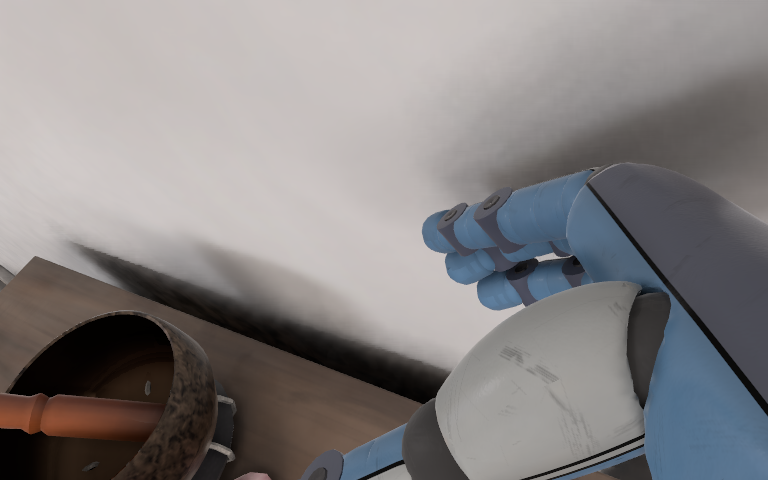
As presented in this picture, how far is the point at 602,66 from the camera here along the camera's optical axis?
0.15 metres

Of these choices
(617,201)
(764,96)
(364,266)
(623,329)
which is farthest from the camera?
(364,266)

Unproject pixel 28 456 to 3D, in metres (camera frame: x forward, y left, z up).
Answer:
(0.337, 0.215, -0.131)

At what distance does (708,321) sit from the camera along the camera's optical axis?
66mm

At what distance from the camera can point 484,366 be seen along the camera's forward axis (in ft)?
0.28

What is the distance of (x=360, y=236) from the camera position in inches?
11.07

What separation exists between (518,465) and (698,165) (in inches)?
4.56

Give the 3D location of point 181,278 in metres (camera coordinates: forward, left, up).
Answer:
(0.494, 0.179, -0.034)

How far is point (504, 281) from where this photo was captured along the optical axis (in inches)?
7.22

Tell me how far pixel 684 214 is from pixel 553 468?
4.3cm

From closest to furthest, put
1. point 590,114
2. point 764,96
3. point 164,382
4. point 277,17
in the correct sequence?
point 764,96, point 590,114, point 277,17, point 164,382

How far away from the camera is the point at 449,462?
89 millimetres

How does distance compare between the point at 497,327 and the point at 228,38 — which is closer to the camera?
the point at 497,327

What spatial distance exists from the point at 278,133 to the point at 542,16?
0.13 meters

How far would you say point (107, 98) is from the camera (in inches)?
11.37

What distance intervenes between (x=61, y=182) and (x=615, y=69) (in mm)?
425

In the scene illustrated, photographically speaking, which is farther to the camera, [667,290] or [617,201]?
[617,201]

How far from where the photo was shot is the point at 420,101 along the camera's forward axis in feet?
0.61

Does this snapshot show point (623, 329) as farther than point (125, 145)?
No

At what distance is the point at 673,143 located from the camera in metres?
0.15

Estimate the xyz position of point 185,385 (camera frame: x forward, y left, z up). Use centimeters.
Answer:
(30.5, 10.9, -8.0)

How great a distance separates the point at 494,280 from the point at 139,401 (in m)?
0.29

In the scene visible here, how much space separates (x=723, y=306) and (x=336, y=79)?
0.517 ft
